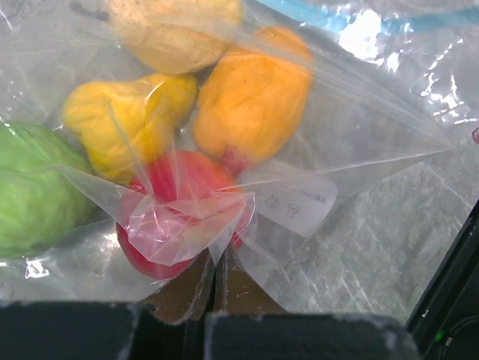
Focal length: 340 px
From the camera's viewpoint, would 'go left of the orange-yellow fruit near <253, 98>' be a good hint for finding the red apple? yes
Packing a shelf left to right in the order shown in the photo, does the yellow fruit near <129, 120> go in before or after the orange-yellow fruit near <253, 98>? before
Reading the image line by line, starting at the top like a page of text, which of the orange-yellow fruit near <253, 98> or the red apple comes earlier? the orange-yellow fruit
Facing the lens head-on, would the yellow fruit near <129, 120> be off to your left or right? right
